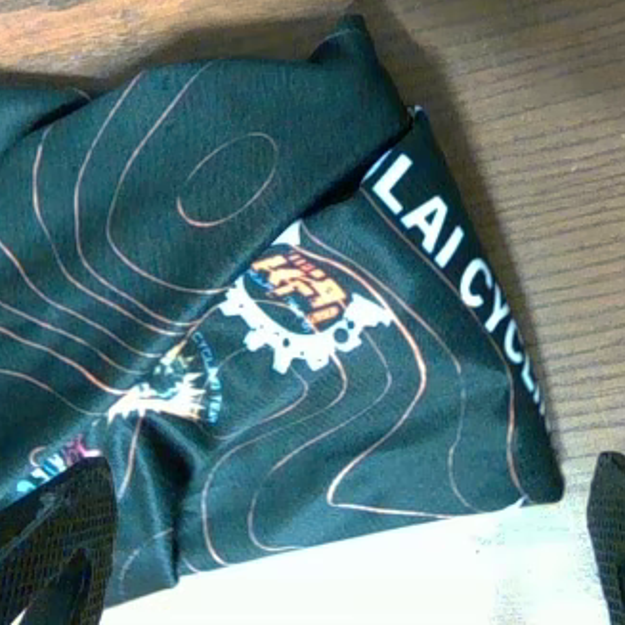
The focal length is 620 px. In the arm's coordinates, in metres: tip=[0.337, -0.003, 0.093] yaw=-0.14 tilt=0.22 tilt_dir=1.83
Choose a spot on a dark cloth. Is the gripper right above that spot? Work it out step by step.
Dark cloth: pixel (165, 281)
Where the gripper would land: (376, 322)
Error right in the image ≈ -0.063 m
Error up in the image ≈ 0.011 m
Image right, in the arm's axes = (cos(yaw), sin(yaw)) = (cos(-0.14), sin(-0.14)) = (0.990, -0.140)
Image up, in the arm's axes = (-sin(yaw), cos(yaw)) = (0.140, 0.990)
Move = error right × image right + error up × image up = -0.063 × (0.990, -0.140) + 0.011 × (0.140, 0.990) = (-0.061, 0.020) m
Goal = tip + move = (0.337, -0.003) + (-0.061, 0.020) = (0.276, 0.017) m
Length of the move = √((-0.061)² + 0.020²) = 0.064 m
Lined up (within 0.02 m)? 0.064 ≥ 0.02, so no
